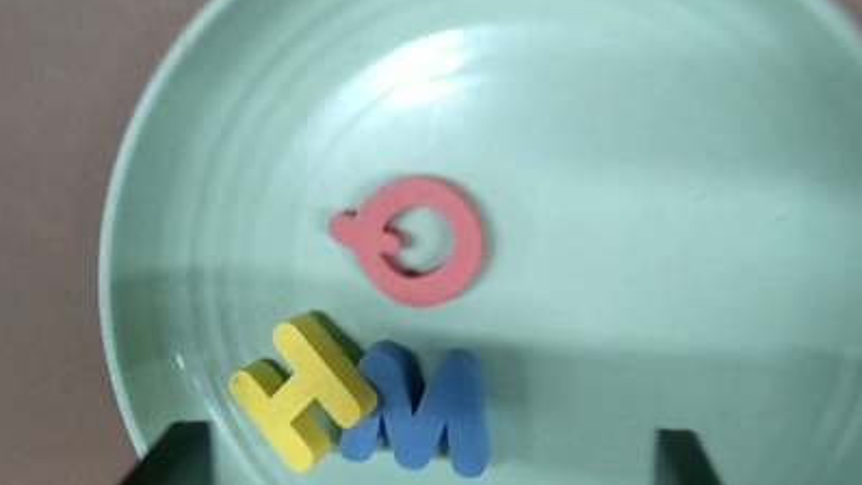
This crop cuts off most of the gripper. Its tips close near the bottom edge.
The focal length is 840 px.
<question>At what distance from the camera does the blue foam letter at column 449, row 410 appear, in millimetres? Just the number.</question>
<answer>215</answer>
